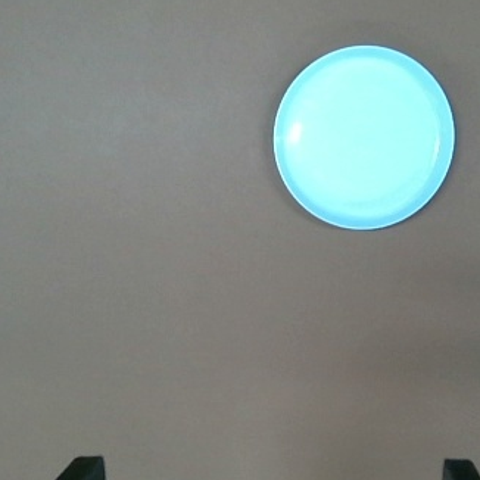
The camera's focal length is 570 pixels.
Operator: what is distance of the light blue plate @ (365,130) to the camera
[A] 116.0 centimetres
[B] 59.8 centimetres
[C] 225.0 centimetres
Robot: [B]
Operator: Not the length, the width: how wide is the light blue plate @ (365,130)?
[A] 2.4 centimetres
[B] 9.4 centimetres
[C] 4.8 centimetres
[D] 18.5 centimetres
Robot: [D]
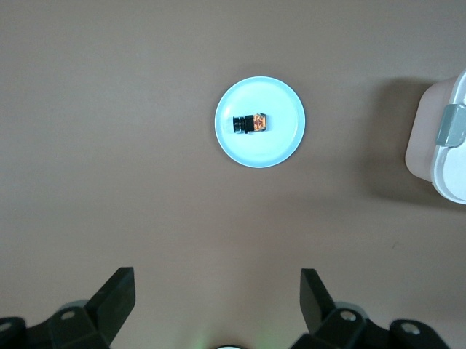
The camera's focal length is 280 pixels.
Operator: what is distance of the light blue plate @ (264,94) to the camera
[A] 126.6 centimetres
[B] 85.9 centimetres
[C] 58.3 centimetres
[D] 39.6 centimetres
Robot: [C]
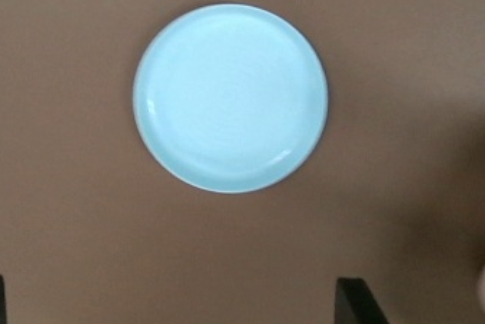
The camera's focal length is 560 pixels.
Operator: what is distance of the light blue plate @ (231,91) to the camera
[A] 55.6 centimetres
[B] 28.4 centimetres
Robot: [A]
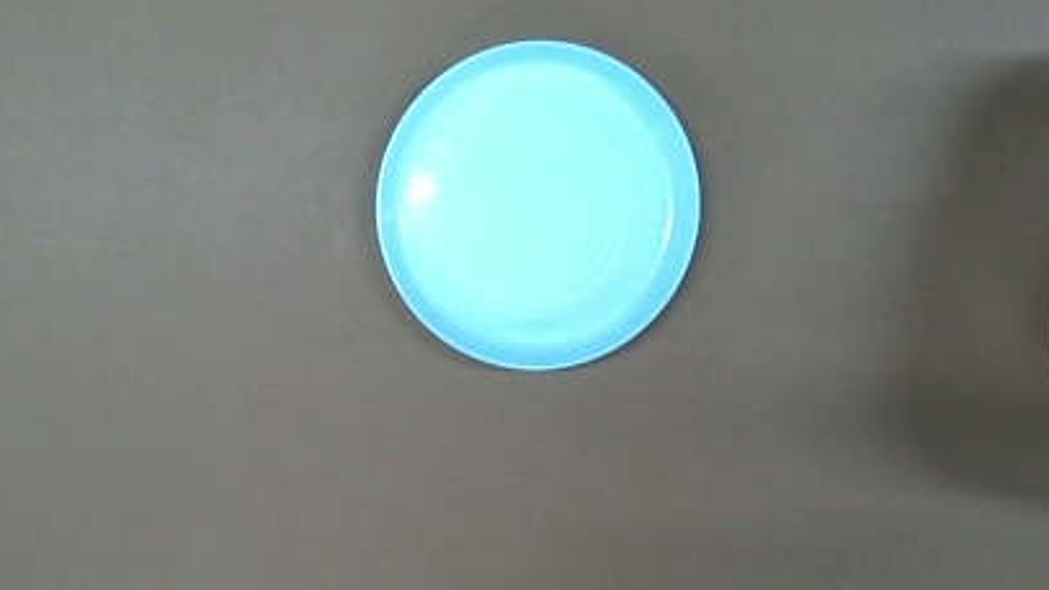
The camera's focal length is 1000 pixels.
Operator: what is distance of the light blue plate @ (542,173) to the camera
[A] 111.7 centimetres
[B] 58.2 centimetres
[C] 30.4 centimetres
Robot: [B]
